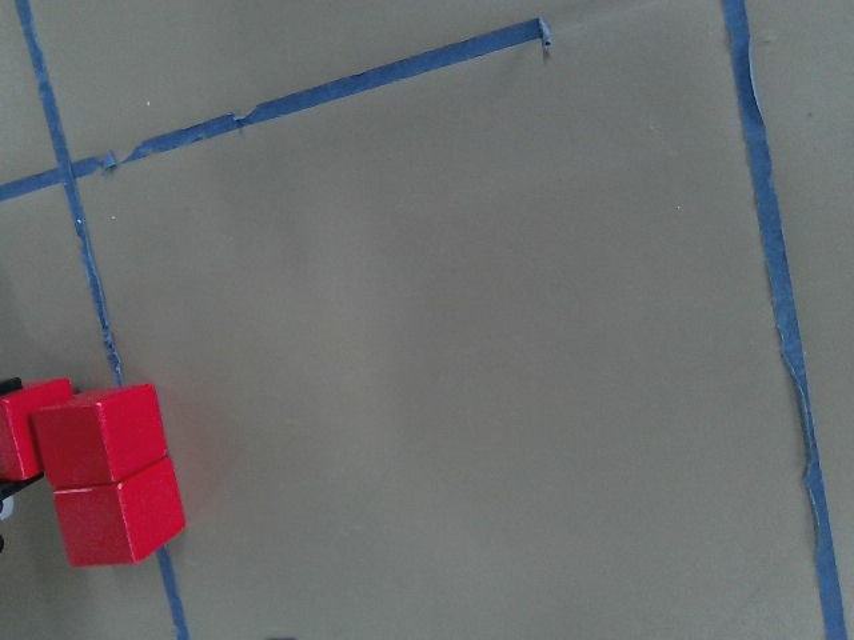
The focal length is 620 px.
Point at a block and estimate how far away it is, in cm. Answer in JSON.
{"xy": [116, 523], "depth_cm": 35.9}
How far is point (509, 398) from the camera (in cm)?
34.8
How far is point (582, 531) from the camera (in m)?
0.35
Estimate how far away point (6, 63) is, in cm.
39.6
